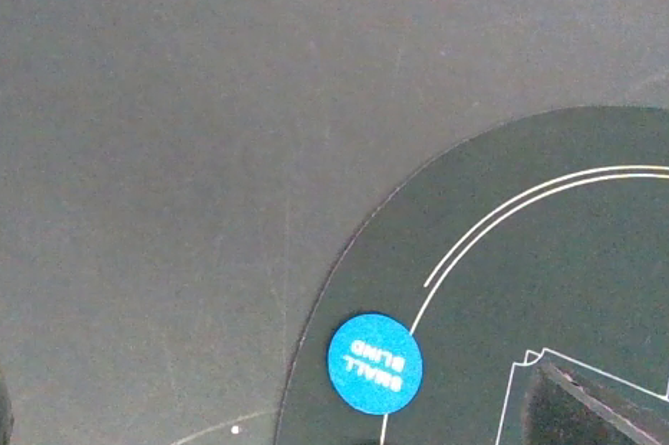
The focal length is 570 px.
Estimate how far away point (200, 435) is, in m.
0.264
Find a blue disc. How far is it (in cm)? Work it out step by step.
Position in the image: (372, 358)
Edges: (339, 329), (410, 400)
Span in pixels = sqrt((410 - 339)^2 + (400 - 329)^2) = 100 px
Physical span ≈ 4.8 cm
Depth = focal length * physical span / span in pixels = 570 * 4.8 / 100 = 27.4 cm
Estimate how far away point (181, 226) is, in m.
0.302
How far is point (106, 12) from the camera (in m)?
0.348
